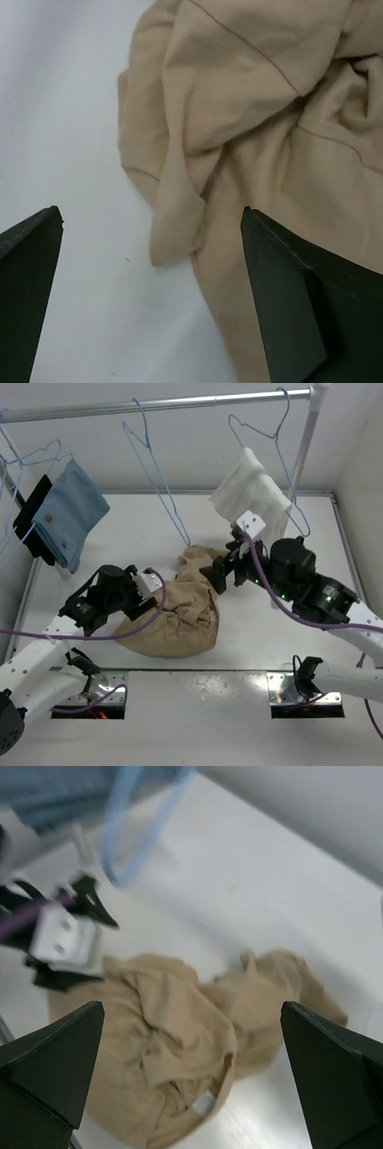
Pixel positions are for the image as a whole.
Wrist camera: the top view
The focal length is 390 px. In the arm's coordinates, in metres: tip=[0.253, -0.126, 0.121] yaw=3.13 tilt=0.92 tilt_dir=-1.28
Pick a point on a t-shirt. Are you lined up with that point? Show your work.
T-shirt: pixel (313, 82)
Going straight down, the gripper lands at: (197, 202)
Error right in the picture ≈ 0.059 m
Error up in the picture ≈ 0.061 m
Picture right, in the arm's axes = (cos(yaw), sin(yaw)) = (cos(3.13), sin(3.13)) = (-1.000, 0.012)
Picture up, in the arm's axes = (-sin(yaw), cos(yaw)) = (-0.012, -1.000)
Move = error right * picture right + error up * picture up = 0.059 * (-1.000, 0.012) + 0.061 * (-0.012, -1.000) = (-0.060, -0.060) m
New position = tip + move = (0.253, -0.126) + (-0.060, -0.060) = (0.193, -0.186) m
Distance to move = sqrt((-0.060)^2 + (-0.060)^2) = 0.085 m
Lined up (within 0.02 m)? 0.085 >= 0.02, so no
